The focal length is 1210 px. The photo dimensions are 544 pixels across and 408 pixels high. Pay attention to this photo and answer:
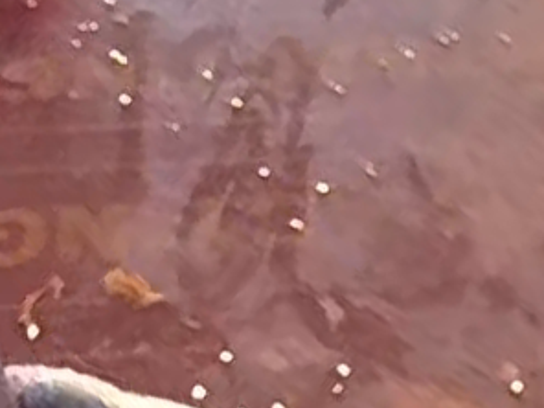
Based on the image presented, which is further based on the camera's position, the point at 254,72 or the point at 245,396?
the point at 254,72

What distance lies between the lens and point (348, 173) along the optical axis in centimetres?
51.4

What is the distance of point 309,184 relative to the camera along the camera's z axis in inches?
20.16

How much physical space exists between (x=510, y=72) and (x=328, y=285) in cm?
15.7

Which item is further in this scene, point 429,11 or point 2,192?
point 429,11

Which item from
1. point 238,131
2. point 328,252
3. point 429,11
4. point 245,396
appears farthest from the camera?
point 429,11

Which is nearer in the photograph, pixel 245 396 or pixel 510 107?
pixel 245 396

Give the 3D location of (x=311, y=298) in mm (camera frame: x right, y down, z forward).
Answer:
(15, 36, 468)

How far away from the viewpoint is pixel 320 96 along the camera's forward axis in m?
0.547

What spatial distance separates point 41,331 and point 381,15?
0.240 metres

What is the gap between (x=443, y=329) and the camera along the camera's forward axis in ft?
1.501

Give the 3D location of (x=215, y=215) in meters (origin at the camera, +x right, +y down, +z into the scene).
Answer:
(-0.023, 0.005, 0.501)

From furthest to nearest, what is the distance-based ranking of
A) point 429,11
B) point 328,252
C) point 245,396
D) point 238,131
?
point 429,11 → point 238,131 → point 328,252 → point 245,396

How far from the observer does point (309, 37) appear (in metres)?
0.576

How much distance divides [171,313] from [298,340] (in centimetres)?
5.0

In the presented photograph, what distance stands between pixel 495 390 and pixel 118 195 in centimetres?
17.5

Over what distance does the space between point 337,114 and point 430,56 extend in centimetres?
6.2

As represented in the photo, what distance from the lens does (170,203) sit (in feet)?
1.661

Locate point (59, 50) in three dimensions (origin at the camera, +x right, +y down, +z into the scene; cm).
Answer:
(-10.2, -7.3, 57.5)

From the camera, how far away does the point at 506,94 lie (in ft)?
1.805

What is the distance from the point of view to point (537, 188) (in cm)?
50.6

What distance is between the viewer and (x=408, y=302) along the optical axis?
1.527ft

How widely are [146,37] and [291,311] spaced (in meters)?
0.183
